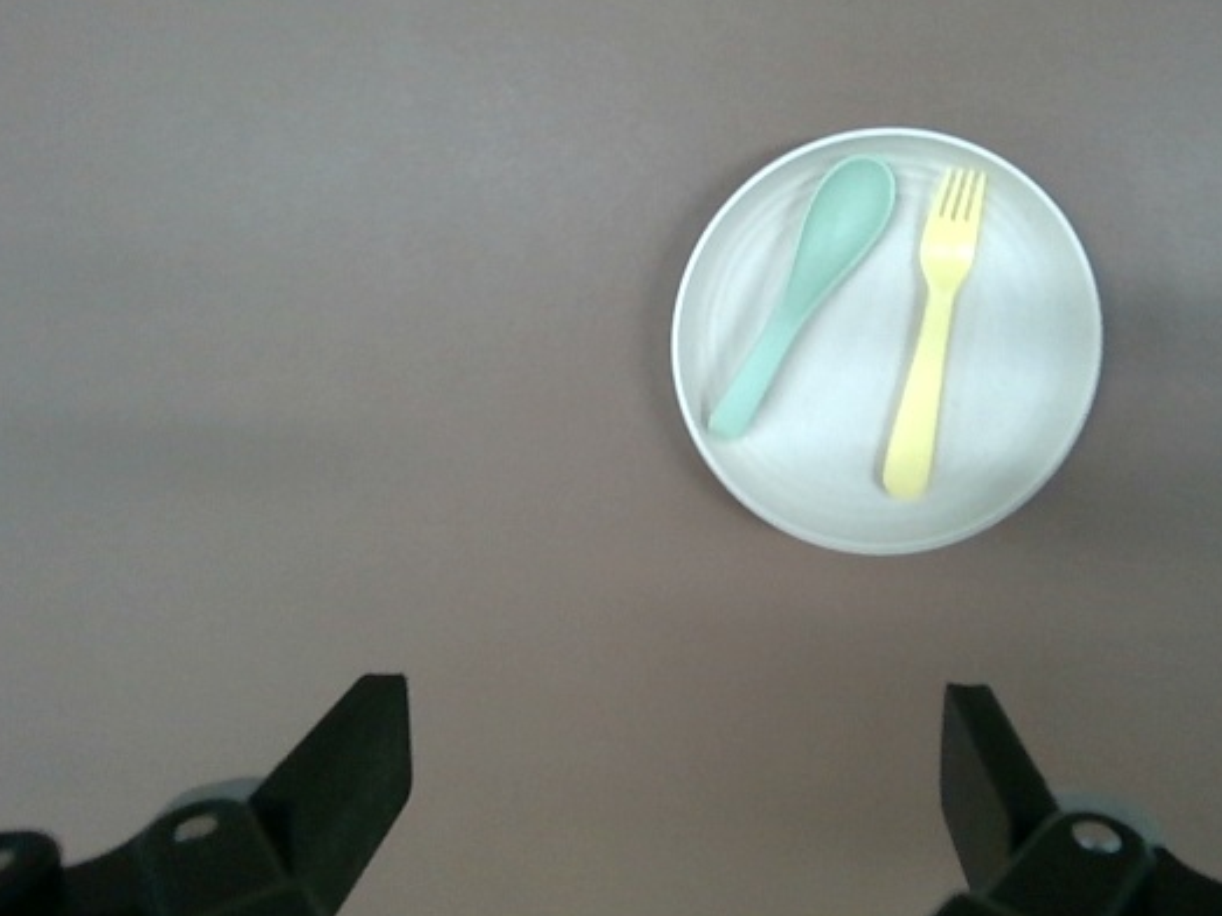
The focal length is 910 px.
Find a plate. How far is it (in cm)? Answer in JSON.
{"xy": [1024, 335], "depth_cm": 44.0}
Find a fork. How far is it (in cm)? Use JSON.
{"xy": [947, 246], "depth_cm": 42.7}
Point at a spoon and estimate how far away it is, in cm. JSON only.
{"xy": [849, 211], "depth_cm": 41.8}
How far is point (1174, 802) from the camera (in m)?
0.49
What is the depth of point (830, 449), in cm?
45.3
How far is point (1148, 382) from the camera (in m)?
0.45
